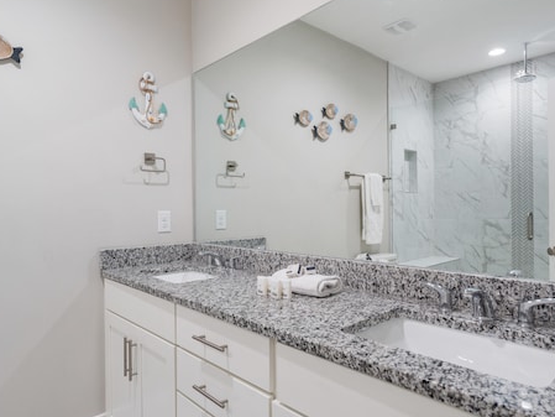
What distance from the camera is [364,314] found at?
105 cm

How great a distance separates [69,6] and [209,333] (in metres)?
1.72

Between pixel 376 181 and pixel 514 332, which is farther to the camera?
pixel 376 181

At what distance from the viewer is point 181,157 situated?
7.20 ft

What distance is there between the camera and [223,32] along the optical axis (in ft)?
6.66

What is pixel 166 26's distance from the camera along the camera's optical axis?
7.06 ft

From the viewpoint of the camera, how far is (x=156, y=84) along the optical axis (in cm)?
209

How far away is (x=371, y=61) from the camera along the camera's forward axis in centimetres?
150

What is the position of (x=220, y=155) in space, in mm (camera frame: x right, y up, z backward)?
(-331, 312, -2169)

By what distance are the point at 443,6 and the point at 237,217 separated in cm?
139

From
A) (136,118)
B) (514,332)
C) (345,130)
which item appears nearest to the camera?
(514,332)

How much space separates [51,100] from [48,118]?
0.08 m

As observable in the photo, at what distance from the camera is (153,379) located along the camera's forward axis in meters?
1.47

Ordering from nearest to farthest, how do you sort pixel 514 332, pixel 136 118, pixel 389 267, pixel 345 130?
pixel 514 332 → pixel 389 267 → pixel 345 130 → pixel 136 118

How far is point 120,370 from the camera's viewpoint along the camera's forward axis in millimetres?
1742

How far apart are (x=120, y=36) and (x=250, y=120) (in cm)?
81

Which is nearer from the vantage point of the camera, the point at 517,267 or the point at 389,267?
the point at 517,267

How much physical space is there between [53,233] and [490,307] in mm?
1806

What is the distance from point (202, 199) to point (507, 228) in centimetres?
161

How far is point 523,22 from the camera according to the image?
1014 mm

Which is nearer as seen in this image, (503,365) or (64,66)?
(503,365)

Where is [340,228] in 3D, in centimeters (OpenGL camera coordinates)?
(28, -9, -162)

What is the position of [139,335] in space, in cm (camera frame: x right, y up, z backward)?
(-58, -54, -157)
